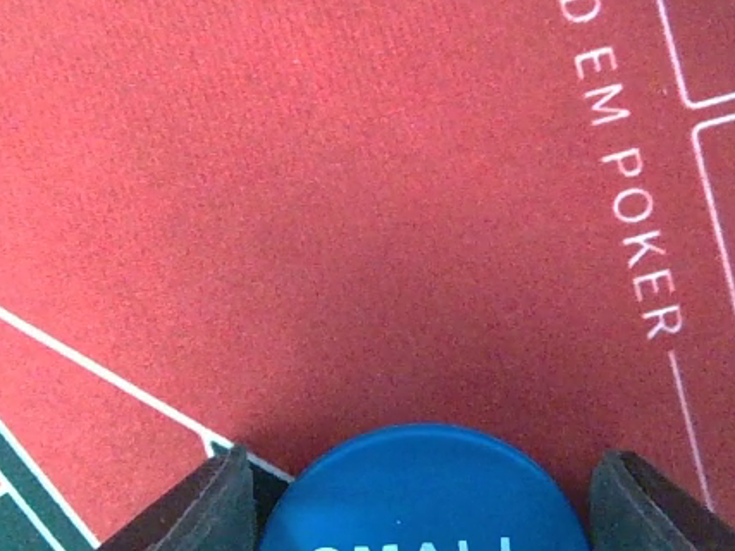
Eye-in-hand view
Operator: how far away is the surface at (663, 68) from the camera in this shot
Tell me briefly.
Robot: Roughly 8.8 centimeters from the viewpoint.
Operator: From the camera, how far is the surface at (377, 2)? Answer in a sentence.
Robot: I'd estimate 9.0 centimeters.
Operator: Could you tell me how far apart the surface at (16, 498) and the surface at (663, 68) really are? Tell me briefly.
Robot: Somewhere around 11.0 centimeters.
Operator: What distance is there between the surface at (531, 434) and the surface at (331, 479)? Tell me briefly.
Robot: About 2.8 centimeters, straight-line.
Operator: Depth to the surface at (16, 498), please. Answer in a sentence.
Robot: It's roughly 10.2 centimeters from the lens.
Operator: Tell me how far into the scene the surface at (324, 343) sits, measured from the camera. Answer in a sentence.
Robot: It's roughly 9.5 centimeters from the lens.
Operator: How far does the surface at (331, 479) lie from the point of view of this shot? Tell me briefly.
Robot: Roughly 9.3 centimeters from the viewpoint.
